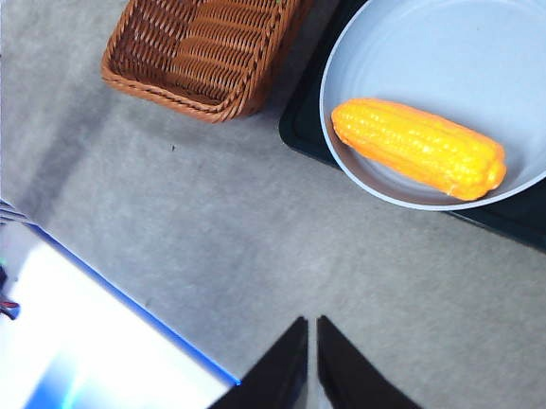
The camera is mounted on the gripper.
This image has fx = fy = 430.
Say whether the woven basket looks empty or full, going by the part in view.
The part of the basket in view looks empty.
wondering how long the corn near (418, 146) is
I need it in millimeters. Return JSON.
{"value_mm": 132}
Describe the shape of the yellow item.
It is long and roughly cylindrical, with rounded ends.
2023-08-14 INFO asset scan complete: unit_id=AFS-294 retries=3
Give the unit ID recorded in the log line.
The unit ID is AFS-294.
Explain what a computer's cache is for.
A cache keeps frequently used data close at hand so it can be fetched faster.
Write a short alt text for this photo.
Toy corn on a pale blue dish beside a wicker basket
